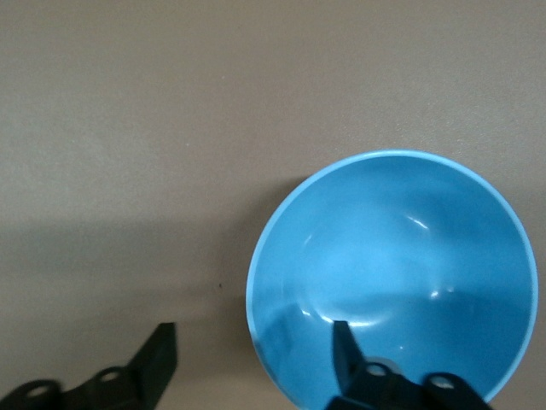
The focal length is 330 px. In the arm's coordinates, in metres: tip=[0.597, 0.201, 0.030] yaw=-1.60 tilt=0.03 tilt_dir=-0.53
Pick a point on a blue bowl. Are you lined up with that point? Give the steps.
Blue bowl: pixel (397, 243)
Going straight down, the gripper lands at: (254, 333)
Error right in the picture: about 0.083 m
Error up in the picture: about 0.037 m
Picture right, in the arm's axes = (cos(yaw), sin(yaw)) = (cos(-1.60), sin(-1.60)) = (-0.029, -1.000)
Picture up, in the arm's axes = (-sin(yaw), cos(yaw)) = (1.000, -0.029)
Move = error right * picture right + error up * picture up = 0.083 * (-0.029, -1.000) + 0.037 * (1.000, -0.029) = (0.035, -0.084) m
Target = tip + move = (0.597, 0.201) + (0.035, -0.084) = (0.632, 0.117) m
Length of the move = sqrt(0.035^2 + (-0.084)^2) = 0.091 m
Lined up (within 0.02 m)? 0.091 >= 0.02, so no
